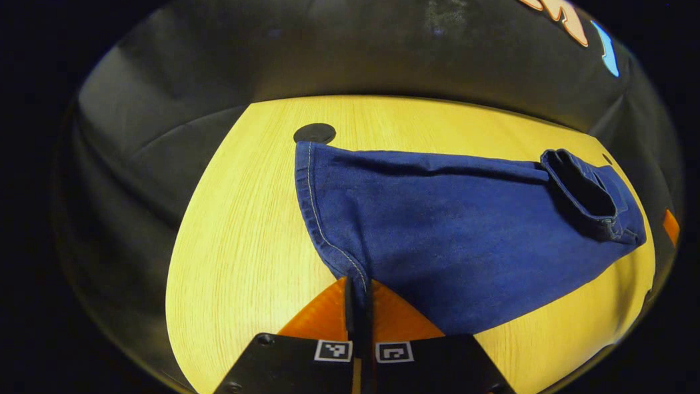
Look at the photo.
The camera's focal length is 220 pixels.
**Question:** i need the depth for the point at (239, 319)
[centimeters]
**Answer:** Approximately 13.4cm

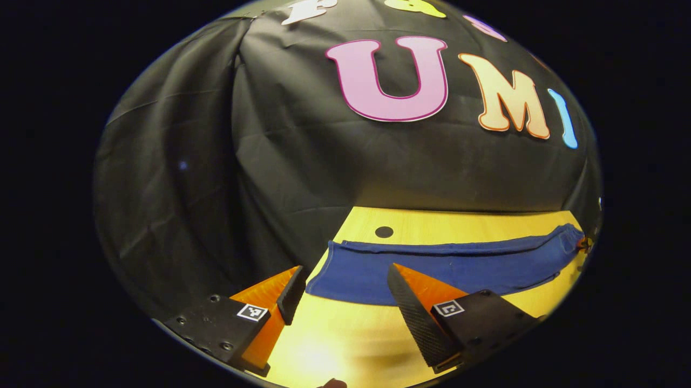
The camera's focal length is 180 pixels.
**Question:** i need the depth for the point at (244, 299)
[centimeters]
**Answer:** Approximately 7.1cm

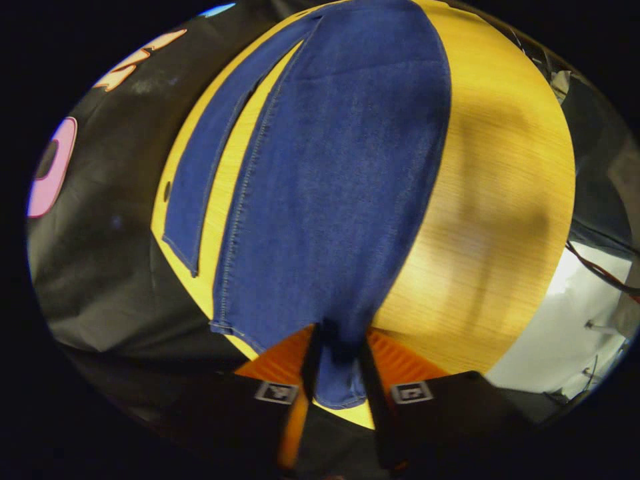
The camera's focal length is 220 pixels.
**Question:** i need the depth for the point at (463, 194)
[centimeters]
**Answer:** Approximately 10.1cm

